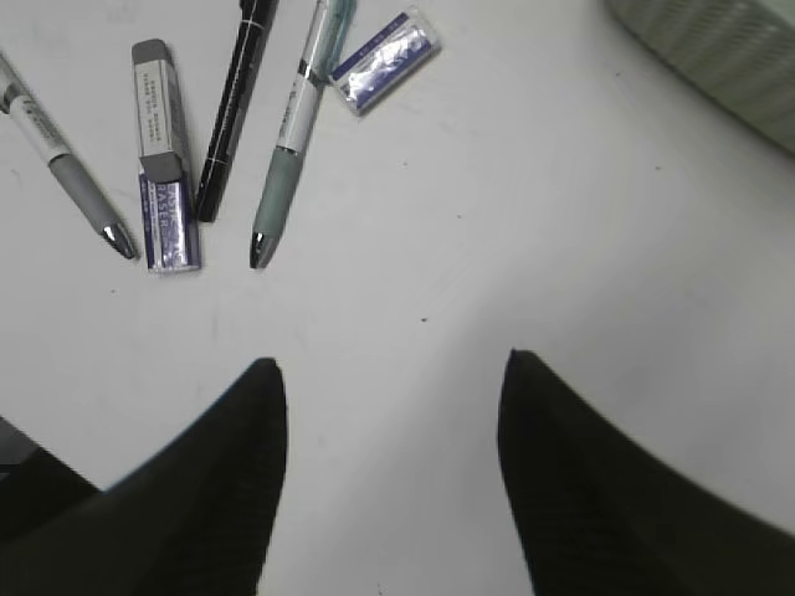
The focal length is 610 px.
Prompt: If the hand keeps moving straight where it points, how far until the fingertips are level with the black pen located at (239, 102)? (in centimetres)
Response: Around 17.8 centimetres.

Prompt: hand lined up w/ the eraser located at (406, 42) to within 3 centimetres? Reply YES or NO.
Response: NO.

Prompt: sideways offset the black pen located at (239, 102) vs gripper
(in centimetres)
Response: Left 6.5 centimetres.

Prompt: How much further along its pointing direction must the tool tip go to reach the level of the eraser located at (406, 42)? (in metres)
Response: Around 0.182 metres.

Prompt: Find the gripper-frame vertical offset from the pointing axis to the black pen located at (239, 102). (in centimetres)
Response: Up 3.1 centimetres.

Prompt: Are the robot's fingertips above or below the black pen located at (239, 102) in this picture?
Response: Below.

